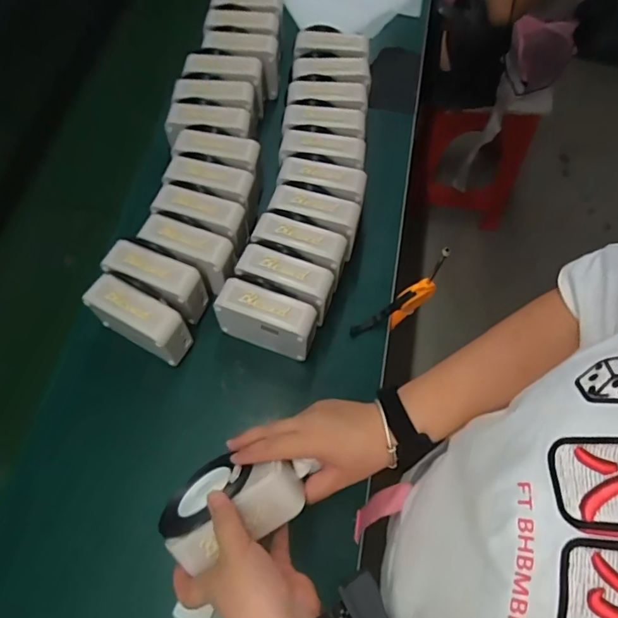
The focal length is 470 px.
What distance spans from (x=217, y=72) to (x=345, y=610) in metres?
0.734

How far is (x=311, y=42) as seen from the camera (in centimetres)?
77.8

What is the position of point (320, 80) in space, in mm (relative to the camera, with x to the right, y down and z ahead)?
(18, -358, 733)

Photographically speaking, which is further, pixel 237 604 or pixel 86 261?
pixel 86 261

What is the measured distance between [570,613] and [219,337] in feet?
1.720

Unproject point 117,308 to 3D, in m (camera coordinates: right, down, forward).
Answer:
(-0.233, 0.000, 0.570)

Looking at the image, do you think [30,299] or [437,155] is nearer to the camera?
[30,299]

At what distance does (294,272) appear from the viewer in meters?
0.594

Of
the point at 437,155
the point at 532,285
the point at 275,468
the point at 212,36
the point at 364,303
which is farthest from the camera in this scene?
the point at 532,285

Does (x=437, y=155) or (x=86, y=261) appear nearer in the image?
(x=86, y=261)

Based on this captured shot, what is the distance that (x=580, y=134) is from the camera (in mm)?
1554

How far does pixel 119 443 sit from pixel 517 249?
55.45 inches

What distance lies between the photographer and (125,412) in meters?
0.697

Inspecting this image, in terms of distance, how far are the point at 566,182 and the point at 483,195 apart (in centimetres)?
34.4

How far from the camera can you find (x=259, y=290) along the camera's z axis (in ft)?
1.919

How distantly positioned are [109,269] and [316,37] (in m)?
0.516

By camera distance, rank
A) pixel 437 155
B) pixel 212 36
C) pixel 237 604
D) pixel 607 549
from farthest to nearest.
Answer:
pixel 437 155, pixel 212 36, pixel 237 604, pixel 607 549

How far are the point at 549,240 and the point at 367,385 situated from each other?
4.079 ft

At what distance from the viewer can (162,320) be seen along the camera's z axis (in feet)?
1.854

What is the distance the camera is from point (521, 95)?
3.557 ft

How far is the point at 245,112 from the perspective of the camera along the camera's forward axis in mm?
707

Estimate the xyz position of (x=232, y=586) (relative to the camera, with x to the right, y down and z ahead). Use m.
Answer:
(-0.057, 0.205, 0.345)

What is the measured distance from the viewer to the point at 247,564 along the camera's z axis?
0.351 metres
